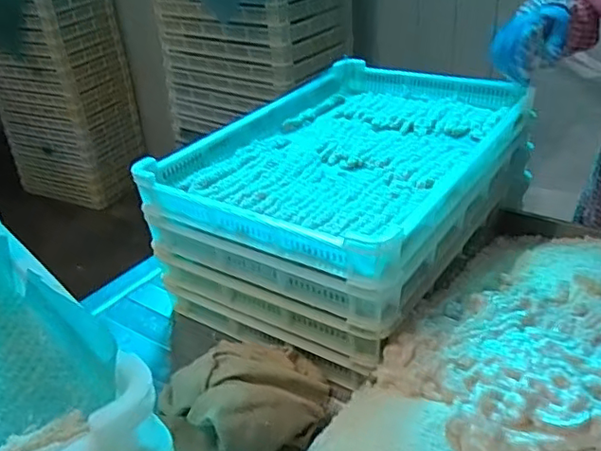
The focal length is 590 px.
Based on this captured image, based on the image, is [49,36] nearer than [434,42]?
No

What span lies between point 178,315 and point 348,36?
1.438 m

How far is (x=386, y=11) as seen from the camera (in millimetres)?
2025

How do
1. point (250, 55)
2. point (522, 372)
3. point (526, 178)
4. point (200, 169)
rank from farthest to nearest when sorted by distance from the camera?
point (250, 55) > point (526, 178) > point (200, 169) > point (522, 372)

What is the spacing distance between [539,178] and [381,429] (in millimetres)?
1703

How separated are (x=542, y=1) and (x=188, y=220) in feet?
1.967

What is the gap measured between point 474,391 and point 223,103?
163.8cm

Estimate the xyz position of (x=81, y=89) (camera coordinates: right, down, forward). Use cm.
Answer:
(-98.8, -61.2, 266.4)

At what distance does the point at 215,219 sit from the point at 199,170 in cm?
16.0

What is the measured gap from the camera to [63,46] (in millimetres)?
2547

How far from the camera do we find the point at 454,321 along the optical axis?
2.264 feet

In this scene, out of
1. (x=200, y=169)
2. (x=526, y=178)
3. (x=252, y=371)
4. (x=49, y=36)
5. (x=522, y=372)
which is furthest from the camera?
(x=49, y=36)

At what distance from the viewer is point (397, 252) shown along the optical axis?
2.132 feet

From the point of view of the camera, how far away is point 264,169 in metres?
0.878

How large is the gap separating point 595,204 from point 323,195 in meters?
0.531

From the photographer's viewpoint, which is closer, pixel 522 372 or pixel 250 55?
pixel 522 372

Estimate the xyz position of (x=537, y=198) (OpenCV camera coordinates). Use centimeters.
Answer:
(82.8, -9.5, 207.2)

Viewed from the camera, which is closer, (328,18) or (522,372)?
(522,372)

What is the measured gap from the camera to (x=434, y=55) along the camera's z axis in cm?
202.6

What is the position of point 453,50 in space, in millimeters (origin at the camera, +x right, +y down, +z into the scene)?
(518, -591, 2001)

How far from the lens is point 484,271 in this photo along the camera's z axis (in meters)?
0.818

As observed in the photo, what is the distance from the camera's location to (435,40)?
2.008 metres

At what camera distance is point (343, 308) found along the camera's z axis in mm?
691
